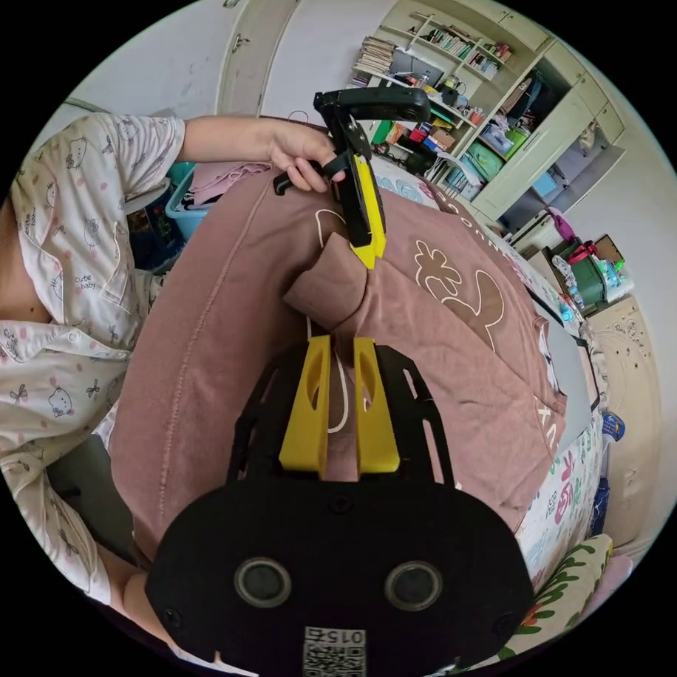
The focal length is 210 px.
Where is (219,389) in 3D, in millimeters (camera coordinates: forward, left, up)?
(168, 108, -46)

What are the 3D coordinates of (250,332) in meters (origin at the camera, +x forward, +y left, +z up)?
(0.199, 0.089, 0.007)

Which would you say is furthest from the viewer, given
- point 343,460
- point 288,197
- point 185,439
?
point 288,197

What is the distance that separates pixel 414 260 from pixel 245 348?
30.8 cm

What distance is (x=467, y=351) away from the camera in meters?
0.295

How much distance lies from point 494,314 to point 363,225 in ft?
1.144

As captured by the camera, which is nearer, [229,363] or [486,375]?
[229,363]

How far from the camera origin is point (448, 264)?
38.1cm

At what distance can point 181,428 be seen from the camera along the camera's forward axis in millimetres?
143

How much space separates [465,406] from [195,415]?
32.5cm

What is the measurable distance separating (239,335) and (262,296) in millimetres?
52

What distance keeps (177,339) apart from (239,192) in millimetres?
271

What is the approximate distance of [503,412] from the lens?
0.273m

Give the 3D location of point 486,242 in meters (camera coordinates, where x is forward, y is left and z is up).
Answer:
(0.595, -0.538, 0.356)

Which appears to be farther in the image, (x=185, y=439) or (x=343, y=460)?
(x=343, y=460)

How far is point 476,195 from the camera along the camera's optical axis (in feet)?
6.664

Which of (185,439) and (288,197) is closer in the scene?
(185,439)

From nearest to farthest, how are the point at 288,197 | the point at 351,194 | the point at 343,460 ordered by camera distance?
the point at 343,460 → the point at 351,194 → the point at 288,197

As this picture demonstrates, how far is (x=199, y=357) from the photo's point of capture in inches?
6.78

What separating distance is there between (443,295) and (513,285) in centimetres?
39.5

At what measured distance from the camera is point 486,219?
7.230 ft

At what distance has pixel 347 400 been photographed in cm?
20.8

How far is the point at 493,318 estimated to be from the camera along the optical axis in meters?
0.363
